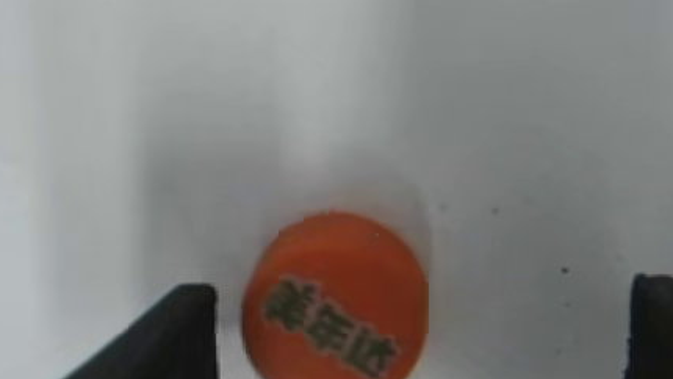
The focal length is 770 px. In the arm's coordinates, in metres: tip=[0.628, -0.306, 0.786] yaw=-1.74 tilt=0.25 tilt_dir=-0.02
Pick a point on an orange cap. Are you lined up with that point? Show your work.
Orange cap: at (337, 310)
Going straight down, the gripper lands at: (425, 341)
Error right in the picture ≈ -0.012 m
Error up in the picture ≈ 0.011 m
Picture right, in the arm's axes = (cos(yaw), sin(yaw)) = (cos(-1.74), sin(-1.74)) = (-0.168, -0.986)
Picture up, in the arm's axes = (-sin(yaw), cos(yaw)) = (0.986, -0.168)
Move = error right × picture right + error up × picture up = -0.012 × (-0.168, -0.986) + 0.011 × (0.986, -0.168) = (0.013, 0.010) m
New position = tip + move = (0.628, -0.306) + (0.013, 0.010) = (0.641, -0.296) m
Distance to move = √(0.013² + 0.010²) = 0.016 m
Lined up (within 0.02 m)? 0.016 < 0.02, so yes
